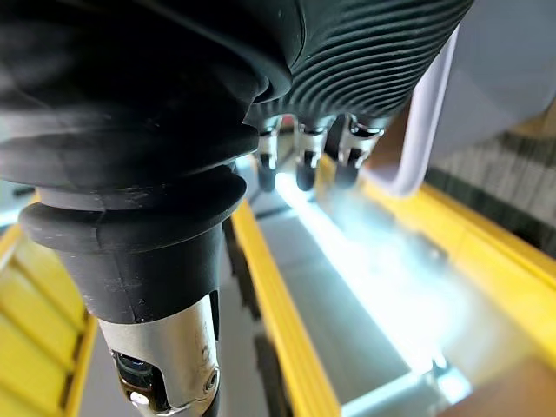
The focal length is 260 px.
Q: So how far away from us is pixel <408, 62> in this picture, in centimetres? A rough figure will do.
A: About 9 cm
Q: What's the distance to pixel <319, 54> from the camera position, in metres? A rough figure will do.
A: About 0.07 m
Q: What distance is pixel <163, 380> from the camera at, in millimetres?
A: About 74 mm
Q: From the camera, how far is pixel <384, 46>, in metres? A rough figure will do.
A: About 0.08 m
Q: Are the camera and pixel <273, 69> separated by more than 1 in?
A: Yes
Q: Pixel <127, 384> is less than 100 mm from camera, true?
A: Yes
